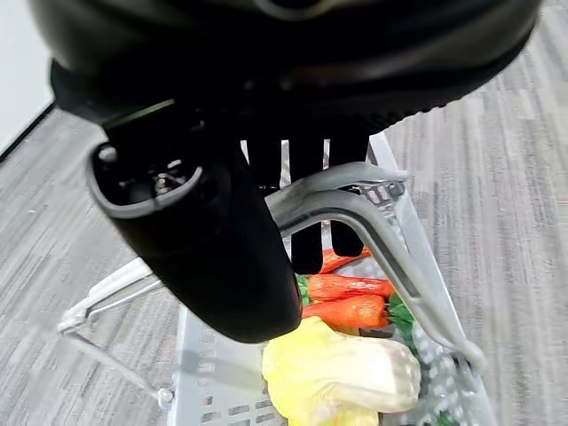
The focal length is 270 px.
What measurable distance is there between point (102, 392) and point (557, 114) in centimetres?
148.6

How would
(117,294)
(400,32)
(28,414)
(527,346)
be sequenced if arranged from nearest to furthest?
(400,32), (117,294), (527,346), (28,414)

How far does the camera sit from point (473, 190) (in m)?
0.710

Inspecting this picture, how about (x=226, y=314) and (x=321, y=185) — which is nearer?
(x=226, y=314)

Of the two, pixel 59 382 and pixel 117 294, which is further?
pixel 59 382

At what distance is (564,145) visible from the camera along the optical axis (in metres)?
0.705

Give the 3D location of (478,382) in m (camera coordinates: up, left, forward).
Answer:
(-0.117, -0.143, 0.195)

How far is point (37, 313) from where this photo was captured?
946 millimetres

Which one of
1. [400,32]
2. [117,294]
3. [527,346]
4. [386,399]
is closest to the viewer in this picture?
[400,32]

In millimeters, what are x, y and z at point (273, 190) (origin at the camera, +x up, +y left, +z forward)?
(14, 4, 119)

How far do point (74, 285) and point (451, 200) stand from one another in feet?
4.167

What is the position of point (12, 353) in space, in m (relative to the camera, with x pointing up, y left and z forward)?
(-0.440, 0.899, 0.874)

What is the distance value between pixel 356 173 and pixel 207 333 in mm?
282

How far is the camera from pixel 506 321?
530 mm

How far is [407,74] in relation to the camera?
0.177 ft

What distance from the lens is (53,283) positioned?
1.013m

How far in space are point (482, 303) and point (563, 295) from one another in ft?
0.485

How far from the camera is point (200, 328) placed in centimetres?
30.3

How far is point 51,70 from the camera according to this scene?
0.172ft

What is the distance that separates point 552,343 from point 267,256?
69.6 centimetres

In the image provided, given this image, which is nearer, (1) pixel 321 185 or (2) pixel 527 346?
(1) pixel 321 185

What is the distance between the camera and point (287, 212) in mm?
91

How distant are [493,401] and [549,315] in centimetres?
20.6
